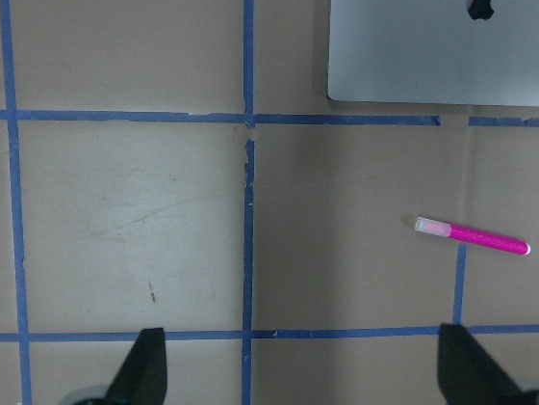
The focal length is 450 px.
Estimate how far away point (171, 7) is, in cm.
44.5
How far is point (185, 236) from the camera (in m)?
0.489
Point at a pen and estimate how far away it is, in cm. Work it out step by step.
Position in the image: (471, 236)
Edge pixels: (415, 223), (529, 249)
Span in pixels = √((529 − 415)² + (249 − 223)²) = 117 px
Actual span ≈ 13.7 cm
Depth = focal length × actual span / span in pixels = 450 × 13.7 / 117 = 52.7 cm
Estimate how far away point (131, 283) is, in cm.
49.4
